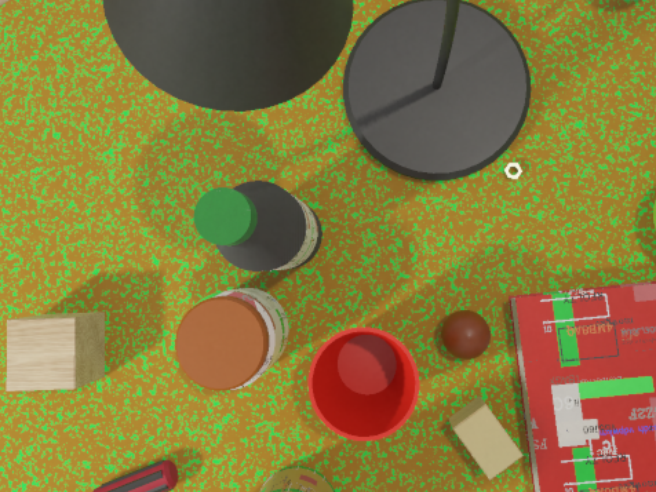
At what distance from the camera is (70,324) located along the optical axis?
529mm

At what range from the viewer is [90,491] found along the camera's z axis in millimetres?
581

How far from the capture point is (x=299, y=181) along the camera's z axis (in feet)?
1.874

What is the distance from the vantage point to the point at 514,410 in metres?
0.551

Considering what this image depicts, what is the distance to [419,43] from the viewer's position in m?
0.547

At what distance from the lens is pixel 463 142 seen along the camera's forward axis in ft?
1.777

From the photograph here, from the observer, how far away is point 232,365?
1.563 ft

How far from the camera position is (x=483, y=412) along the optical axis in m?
0.518

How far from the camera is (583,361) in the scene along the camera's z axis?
0.518 meters

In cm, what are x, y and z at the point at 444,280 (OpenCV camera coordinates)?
(10.0, 2.9, 55.8)
